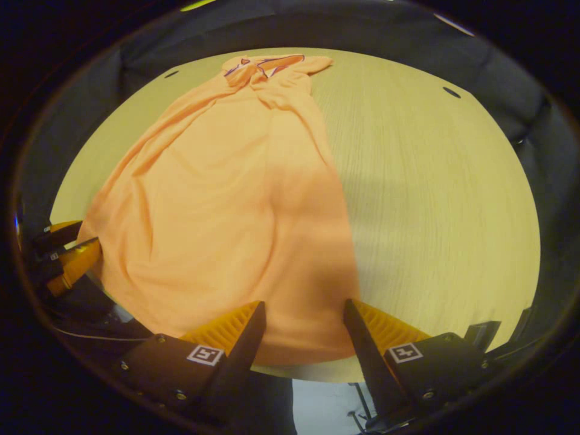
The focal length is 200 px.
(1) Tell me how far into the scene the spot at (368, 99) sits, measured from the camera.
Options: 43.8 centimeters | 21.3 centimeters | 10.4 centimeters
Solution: 21.3 centimeters
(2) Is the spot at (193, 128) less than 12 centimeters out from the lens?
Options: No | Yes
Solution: No
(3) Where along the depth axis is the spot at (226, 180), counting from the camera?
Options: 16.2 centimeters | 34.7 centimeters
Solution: 16.2 centimeters
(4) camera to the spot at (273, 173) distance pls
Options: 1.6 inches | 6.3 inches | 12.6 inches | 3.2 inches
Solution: 6.3 inches
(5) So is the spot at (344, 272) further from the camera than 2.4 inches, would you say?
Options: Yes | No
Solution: Yes
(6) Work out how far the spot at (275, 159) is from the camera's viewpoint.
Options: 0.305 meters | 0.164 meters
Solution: 0.164 meters
